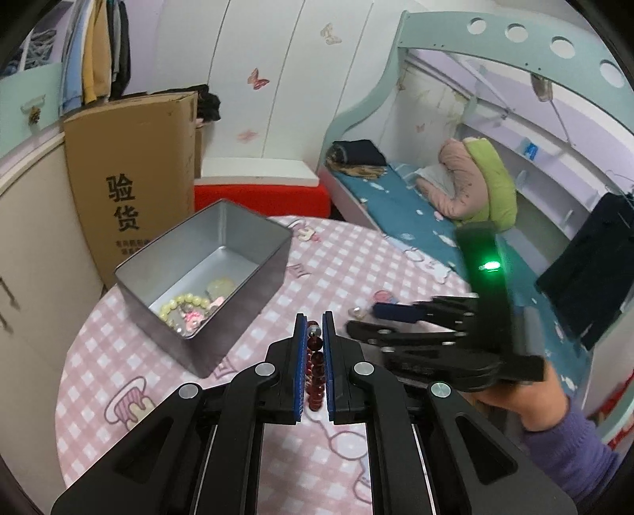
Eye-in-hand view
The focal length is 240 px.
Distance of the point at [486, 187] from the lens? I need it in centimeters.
113.3 centimeters
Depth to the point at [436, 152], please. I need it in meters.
1.740 meters
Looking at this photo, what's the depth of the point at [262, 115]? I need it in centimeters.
121.8 centimeters
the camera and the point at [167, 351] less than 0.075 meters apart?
no
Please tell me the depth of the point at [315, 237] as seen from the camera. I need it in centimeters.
34.6 centimeters
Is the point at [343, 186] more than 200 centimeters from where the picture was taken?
no
